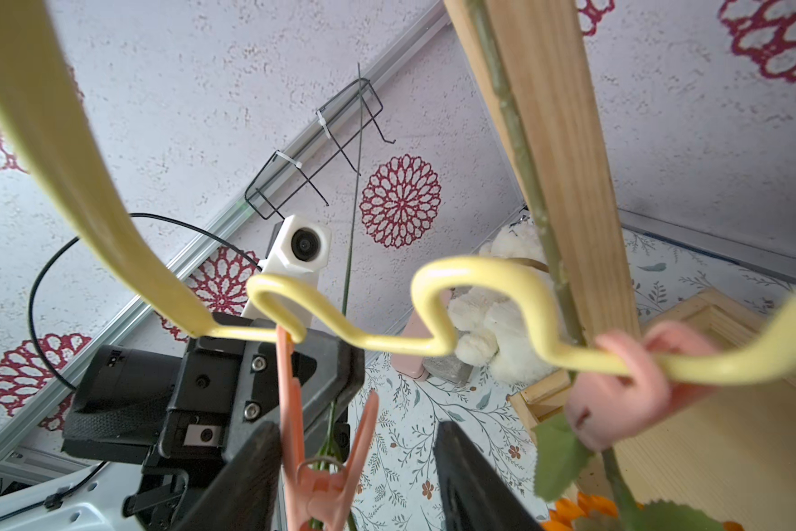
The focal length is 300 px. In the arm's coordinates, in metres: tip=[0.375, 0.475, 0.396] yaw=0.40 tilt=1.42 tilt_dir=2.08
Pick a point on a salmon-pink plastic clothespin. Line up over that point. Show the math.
Salmon-pink plastic clothespin: at (317, 475)
Spot straight below the gripper: (359, 440)
Gap right in the image ≈ -0.018 m
Gap up in the image ≈ -0.006 m
Image right, in the arm's axes = (cos(yaw), sin(yaw)) = (cos(0.40), sin(0.40)) = (0.921, 0.389)
Image up, in the arm's axes = (-sin(yaw), cos(yaw)) = (-0.389, 0.921)
Move = gap right × image right + gap up × image up = -0.018 × (0.921, 0.389) + (-0.006) × (-0.389, 0.921) = (-0.014, -0.013) m
New position = tip + move = (0.375, 0.475) + (-0.014, -0.013) = (0.361, 0.462) m
Length of the move = √((-0.014)² + (-0.013)²) = 0.019 m
Lined up before moving (within 0.02 m)? 0.019 < 0.02, so yes
